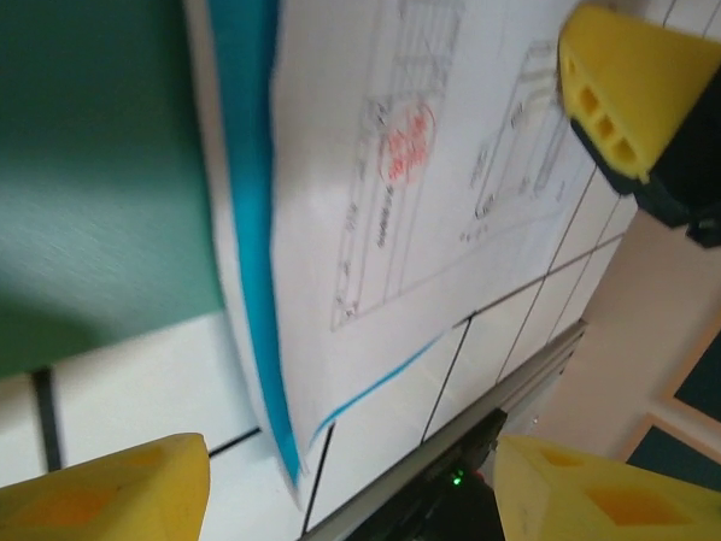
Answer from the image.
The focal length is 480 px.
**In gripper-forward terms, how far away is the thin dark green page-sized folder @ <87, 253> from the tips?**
Looks like 1.1 cm.

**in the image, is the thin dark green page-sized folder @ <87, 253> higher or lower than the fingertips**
The thin dark green page-sized folder @ <87, 253> is higher in the image.

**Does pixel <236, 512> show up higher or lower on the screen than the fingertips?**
In the shot, pixel <236, 512> appears lower than the fingertips.

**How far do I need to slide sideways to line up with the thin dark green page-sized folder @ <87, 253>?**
My estimate is 4.9 cm to the left.

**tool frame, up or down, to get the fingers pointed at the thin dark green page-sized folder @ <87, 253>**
It's up in the gripper's frame.

